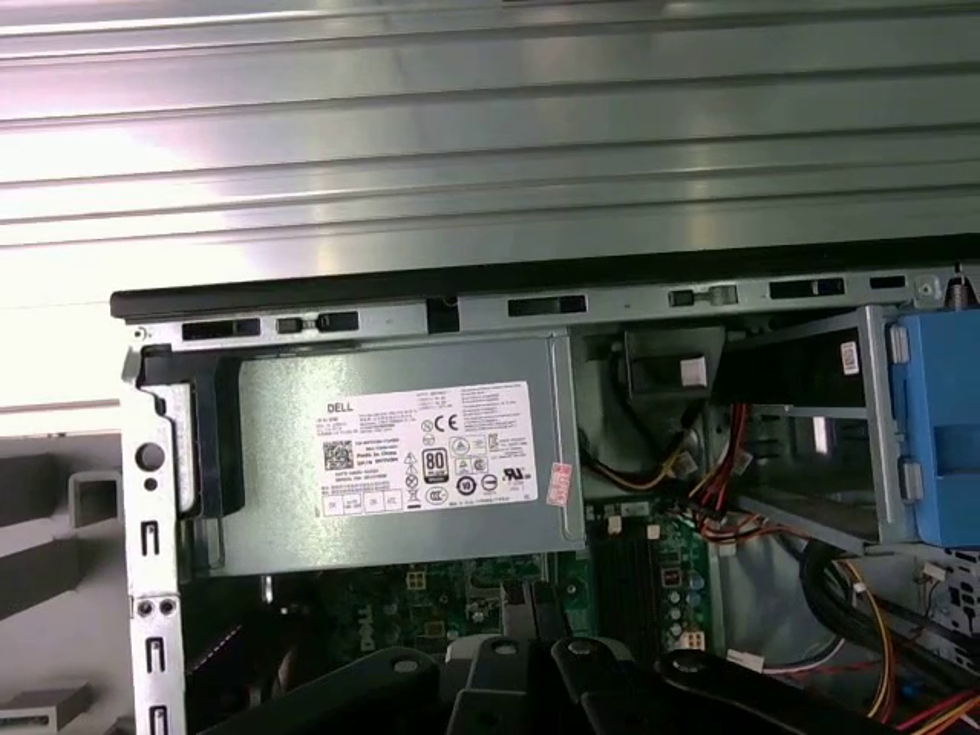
The span of the power supply along its longest direction is 11.8 cm.
Edge to edge, the power supply spans 7.5 cm.
